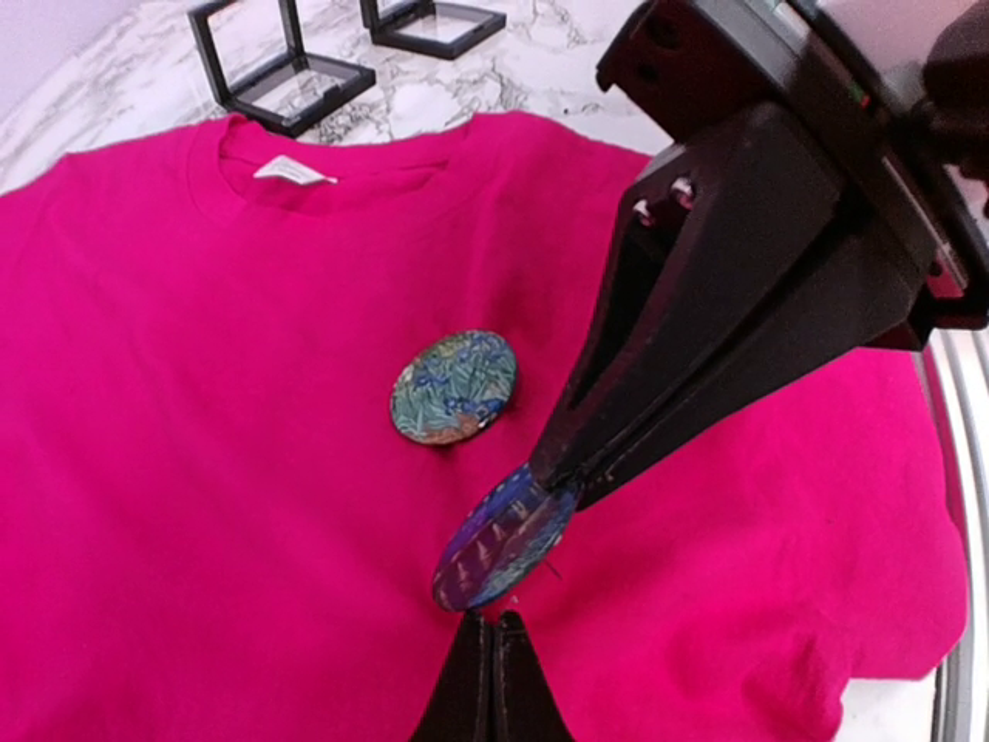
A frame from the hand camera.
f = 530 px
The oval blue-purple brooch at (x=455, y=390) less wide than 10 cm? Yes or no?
yes
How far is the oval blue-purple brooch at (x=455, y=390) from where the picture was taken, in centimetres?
17.2 cm
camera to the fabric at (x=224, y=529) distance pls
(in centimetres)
15.1 cm
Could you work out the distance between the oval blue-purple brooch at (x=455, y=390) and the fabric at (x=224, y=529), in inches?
3.5 in
